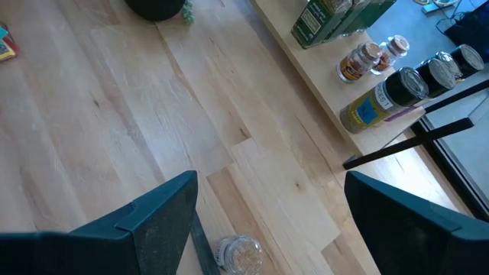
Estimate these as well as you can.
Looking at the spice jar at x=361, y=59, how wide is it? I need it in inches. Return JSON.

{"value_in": 1.5}

